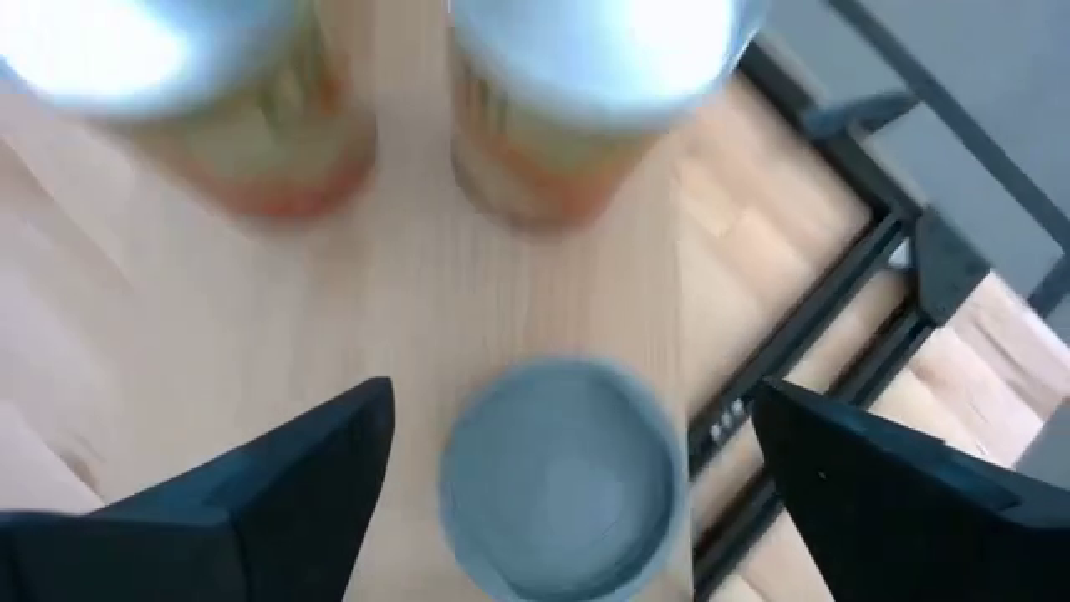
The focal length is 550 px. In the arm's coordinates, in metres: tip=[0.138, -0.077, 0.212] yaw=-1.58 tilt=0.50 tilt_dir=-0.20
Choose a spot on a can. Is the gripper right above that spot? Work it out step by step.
Can: at (580, 76)
Spot straight below the gripper: (558, 392)
Gap right in the image ≈ -0.003 m
Gap up in the image ≈ 0.061 m
Image right, in the arm's axes = (cos(yaw), sin(yaw)) = (cos(-1.58), sin(-1.58)) = (-0.009, -1.000)
Image up, in the arm's axes = (-sin(yaw), cos(yaw)) = (1.000, -0.009)
Move = gap right × image right + gap up × image up = -0.003 × (-0.009, -1.000) + 0.061 × (1.000, -0.009) = (0.061, 0.002) m
Target = tip + move = (0.138, -0.077) + (0.061, 0.002) = (0.199, -0.075) m
Length of the move = √(0.061² + 0.002²) = 0.061 m
Lined up (within 0.02 m)? 0.061 ≥ 0.02, so no
